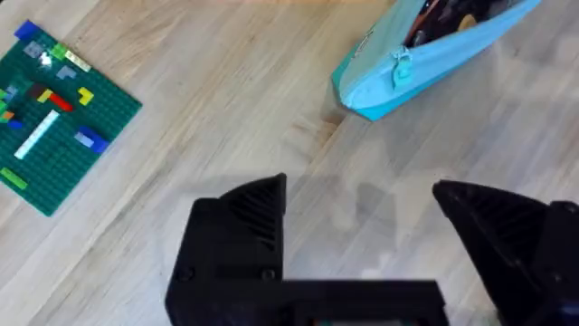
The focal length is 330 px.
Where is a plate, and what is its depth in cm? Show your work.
Location: (54, 118)
Edge pixels: (17, 157), (56, 111)
Apparent size = sqrt((56 - 17)^2 + (157 - 111)^2) = 60 px
Actual size ≈ 6.7 cm
Distance from the camera = focal length * actual size / apparent size = 330 * 6.7 / 60 = 36.9 cm
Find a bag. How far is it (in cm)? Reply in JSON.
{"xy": [434, 54], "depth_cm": 31.7}
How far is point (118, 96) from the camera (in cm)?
38.3
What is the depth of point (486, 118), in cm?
39.7
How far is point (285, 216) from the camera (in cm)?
37.4
